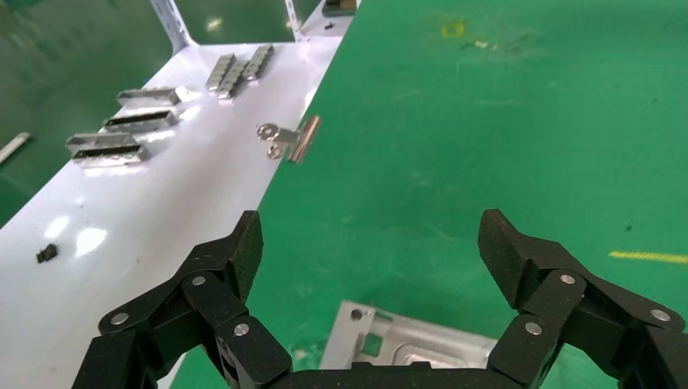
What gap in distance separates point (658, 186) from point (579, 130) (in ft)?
0.272

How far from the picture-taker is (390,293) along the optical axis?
25.8 cm

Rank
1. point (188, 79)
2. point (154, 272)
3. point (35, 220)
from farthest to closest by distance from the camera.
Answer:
point (188, 79) > point (35, 220) > point (154, 272)

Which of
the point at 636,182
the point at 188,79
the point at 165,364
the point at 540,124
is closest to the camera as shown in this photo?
the point at 165,364

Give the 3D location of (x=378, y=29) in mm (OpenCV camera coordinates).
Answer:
(49, -247, 512)

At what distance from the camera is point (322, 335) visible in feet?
0.804

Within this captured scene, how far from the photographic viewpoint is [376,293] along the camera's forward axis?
260 mm

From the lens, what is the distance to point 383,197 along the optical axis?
31.8cm

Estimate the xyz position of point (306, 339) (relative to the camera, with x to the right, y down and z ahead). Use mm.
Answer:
(-27, 98, 245)

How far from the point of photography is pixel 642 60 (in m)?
0.390

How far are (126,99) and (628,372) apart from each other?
786mm

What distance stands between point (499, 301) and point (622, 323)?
0.521 ft

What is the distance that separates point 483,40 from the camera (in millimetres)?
457

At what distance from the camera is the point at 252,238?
0.145 meters

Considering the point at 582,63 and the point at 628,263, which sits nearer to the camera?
the point at 628,263

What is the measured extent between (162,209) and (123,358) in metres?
0.460

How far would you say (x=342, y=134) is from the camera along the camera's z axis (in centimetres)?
37.7

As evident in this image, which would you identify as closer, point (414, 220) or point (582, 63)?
point (414, 220)

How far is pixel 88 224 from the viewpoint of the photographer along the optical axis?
0.496 metres

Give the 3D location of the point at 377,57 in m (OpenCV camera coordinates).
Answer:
(0.043, -0.187, 0.466)

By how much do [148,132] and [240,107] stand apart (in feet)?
0.539

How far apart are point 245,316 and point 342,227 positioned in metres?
0.211

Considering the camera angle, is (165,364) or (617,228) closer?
(165,364)
